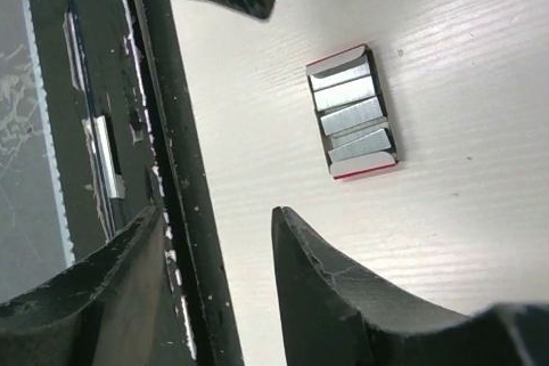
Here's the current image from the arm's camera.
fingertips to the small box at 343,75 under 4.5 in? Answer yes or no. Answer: No.
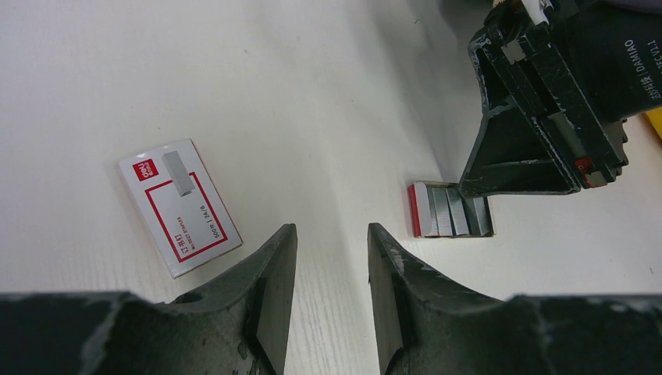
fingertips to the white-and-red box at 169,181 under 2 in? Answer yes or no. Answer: No.
